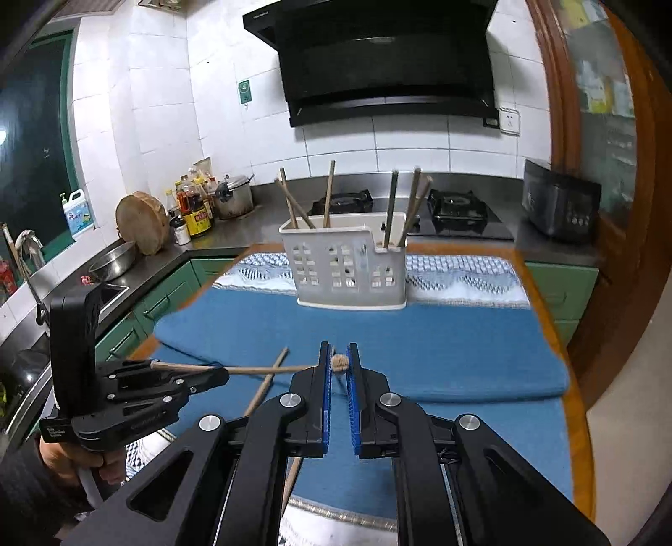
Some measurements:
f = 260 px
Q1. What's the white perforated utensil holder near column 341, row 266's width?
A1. 18.4 centimetres wide.

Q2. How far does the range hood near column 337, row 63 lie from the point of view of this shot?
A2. 76.1 centimetres from the camera.

